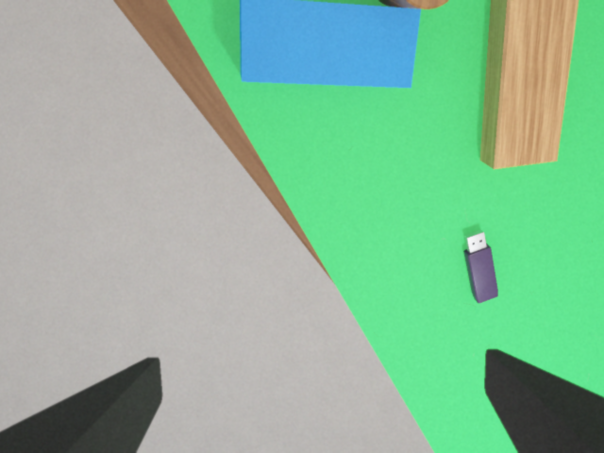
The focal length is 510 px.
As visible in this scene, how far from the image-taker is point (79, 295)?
102.0 cm

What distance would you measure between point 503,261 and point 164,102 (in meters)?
0.705

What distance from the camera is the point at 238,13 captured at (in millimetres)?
260

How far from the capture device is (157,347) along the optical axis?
109.4 cm

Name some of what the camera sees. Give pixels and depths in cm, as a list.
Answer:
- block (526, 80): 27.3 cm
- USB stick (480, 267): 33.6 cm

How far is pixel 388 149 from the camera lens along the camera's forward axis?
301 millimetres

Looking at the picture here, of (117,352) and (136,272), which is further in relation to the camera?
(117,352)

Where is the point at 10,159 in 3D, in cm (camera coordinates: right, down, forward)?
(-49.7, -11.4, 89.8)

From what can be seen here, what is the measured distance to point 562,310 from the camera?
373 mm

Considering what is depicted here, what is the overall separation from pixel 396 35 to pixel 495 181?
12.4 cm

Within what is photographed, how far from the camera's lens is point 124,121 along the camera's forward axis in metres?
0.895

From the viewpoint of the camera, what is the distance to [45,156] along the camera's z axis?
0.902 meters

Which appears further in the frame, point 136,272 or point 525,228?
point 136,272

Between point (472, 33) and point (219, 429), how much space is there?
1.141 meters

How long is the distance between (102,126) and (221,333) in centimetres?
48.4

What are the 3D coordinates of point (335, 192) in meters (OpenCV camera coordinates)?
(0.021, -0.021, 0.308)

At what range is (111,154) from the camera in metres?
0.916
